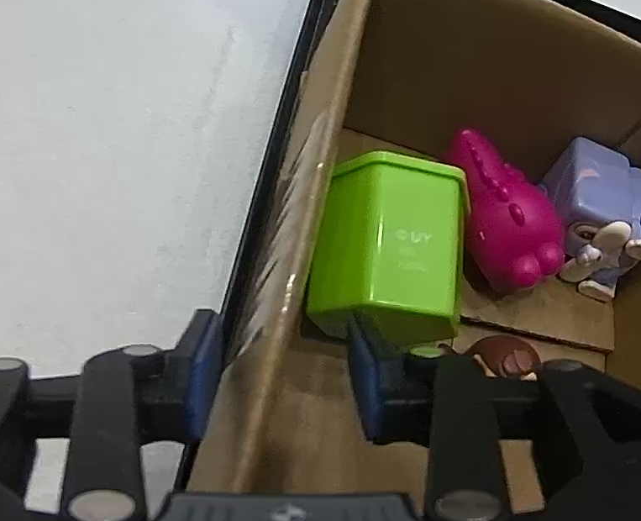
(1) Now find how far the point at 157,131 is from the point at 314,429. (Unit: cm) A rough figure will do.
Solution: 13 cm
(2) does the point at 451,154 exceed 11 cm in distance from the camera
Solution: yes
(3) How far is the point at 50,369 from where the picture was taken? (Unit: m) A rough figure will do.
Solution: 0.20 m
